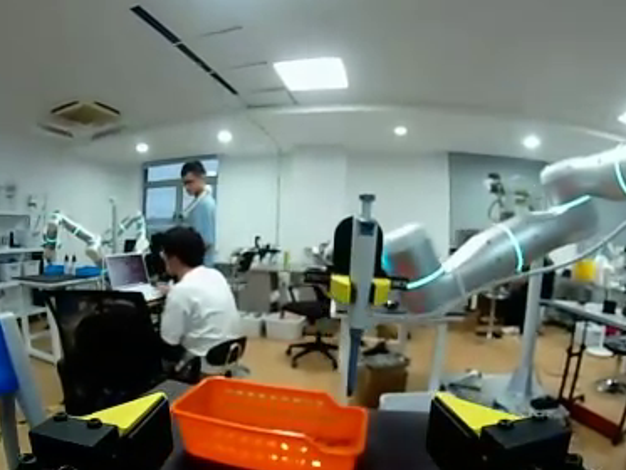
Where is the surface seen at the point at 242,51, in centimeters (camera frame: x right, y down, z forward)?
(-56.0, -153.5, 263.3)

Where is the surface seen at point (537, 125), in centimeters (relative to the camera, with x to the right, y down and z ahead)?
(265.5, -135.9, 347.7)

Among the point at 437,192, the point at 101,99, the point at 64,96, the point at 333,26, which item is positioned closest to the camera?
the point at 333,26

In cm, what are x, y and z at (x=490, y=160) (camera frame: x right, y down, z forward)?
(280.8, -122.9, 507.3)

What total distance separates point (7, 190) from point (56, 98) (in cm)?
150.7

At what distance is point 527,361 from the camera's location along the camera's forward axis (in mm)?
2004

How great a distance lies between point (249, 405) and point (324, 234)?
467.7 centimetres

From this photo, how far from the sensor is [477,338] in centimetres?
390.3

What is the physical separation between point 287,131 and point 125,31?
2.81 m

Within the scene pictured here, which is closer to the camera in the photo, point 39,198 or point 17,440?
point 17,440

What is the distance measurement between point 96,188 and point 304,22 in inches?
178.04

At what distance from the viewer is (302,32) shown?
7.826 ft

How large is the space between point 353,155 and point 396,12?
3338 mm

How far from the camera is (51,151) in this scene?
4.02 m

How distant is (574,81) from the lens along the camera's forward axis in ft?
7.91

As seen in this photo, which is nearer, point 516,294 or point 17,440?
point 17,440

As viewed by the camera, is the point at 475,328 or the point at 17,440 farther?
the point at 475,328

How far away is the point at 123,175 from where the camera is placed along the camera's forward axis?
227.25 inches

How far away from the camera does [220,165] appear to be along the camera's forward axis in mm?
5764

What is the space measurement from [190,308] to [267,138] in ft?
12.28

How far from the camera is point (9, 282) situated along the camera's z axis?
119.83 inches

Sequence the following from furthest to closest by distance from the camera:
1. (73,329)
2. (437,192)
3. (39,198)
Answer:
(437,192) → (39,198) → (73,329)

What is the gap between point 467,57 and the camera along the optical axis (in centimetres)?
255.3
